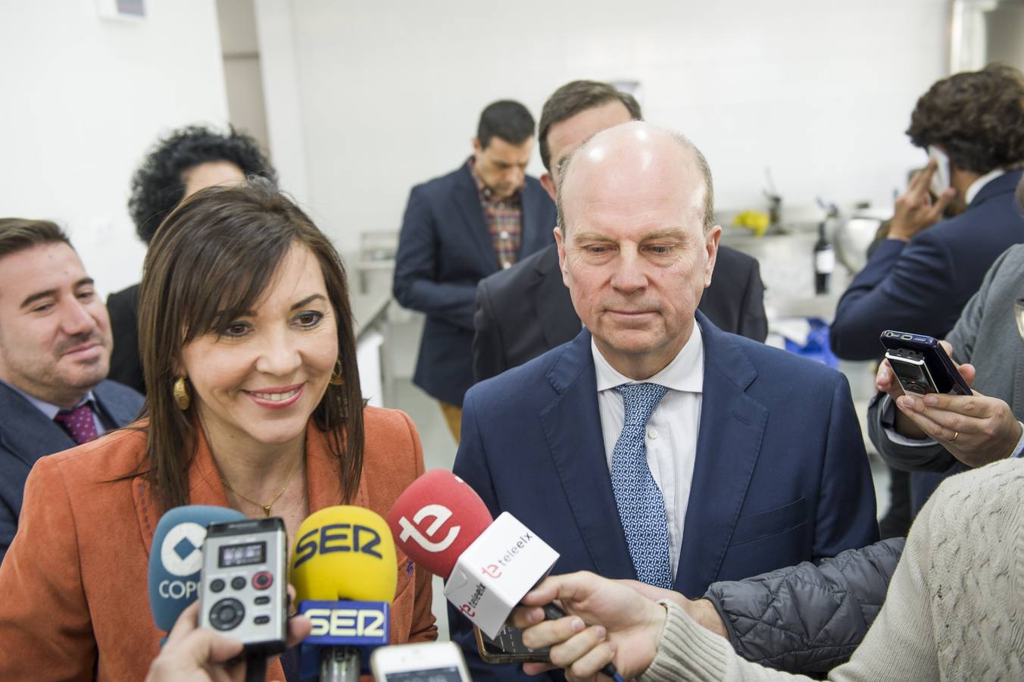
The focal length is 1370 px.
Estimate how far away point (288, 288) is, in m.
1.458
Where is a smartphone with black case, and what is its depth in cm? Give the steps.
Location: (922, 364)
Endpoints: (881, 336), (970, 394)
Span in pixels = √((970 − 881)² + (394 − 336)²) = 106 px
Real span ≈ 11.7 cm
Distance from the camera = focal length × real span / span in pixels = 1370 × 11.7 / 106 = 151.2 cm
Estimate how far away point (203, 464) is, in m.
1.515
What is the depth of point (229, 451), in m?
1.534
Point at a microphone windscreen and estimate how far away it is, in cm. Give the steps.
Location: (180, 558)
Endpoints: (157, 626), (201, 505)
Span in pixels = √((201 − 157)² + (626 − 505)²) = 129 px
Real span ≈ 11.7 cm
Distance from the camera = focal length × real span / span in pixels = 1370 × 11.7 / 129 = 124.3 cm
